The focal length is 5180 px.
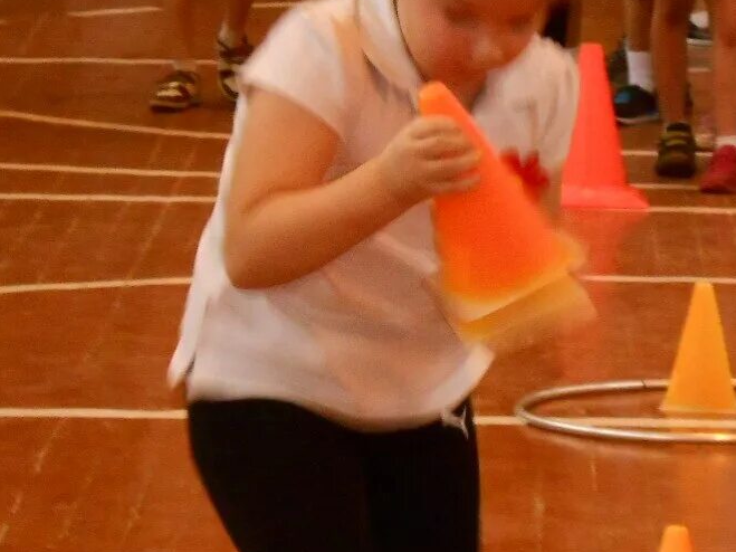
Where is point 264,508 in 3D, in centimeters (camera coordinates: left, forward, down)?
(12, 619, 28)

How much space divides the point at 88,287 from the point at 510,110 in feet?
23.8

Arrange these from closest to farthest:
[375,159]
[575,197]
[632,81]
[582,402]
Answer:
[375,159] → [582,402] → [575,197] → [632,81]

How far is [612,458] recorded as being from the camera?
10.8m

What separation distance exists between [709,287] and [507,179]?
17.6 ft

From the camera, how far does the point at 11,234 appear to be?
14.7 meters

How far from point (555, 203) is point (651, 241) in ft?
26.7

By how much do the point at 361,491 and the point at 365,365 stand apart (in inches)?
6.4

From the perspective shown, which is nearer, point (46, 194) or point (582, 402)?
point (582, 402)

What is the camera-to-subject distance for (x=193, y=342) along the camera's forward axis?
640 cm

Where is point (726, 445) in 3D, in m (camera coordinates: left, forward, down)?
(-0.76, 10.94, 0.36)

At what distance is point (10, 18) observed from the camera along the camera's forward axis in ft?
74.8

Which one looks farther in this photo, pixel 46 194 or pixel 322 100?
pixel 46 194

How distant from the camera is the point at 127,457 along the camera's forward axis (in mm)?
10657

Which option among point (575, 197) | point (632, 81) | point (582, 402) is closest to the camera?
point (582, 402)

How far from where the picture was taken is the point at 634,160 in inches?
670

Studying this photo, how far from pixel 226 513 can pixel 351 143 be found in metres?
0.50

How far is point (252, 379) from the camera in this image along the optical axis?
6267 mm

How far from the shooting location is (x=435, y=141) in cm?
570

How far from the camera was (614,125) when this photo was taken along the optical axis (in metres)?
15.8

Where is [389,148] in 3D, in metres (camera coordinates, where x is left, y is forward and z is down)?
(-0.02, 5.76, -0.14)

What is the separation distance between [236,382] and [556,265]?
46cm

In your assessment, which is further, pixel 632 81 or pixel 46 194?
pixel 632 81
